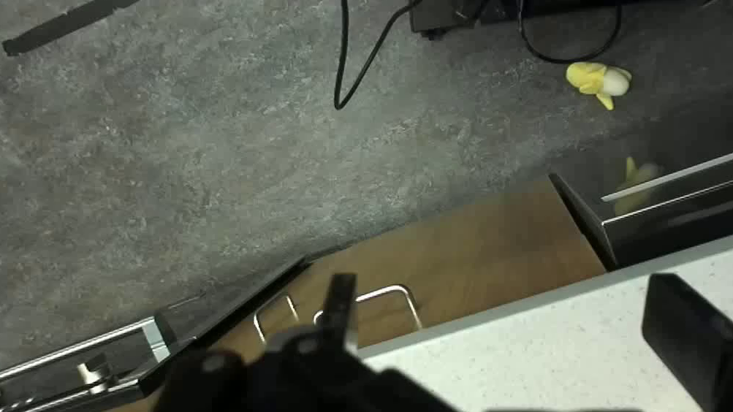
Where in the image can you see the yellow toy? (598, 82)
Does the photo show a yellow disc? no
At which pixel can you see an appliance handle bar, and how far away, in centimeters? (56, 358), 87 cm
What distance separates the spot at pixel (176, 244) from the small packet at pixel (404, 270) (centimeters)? not visible
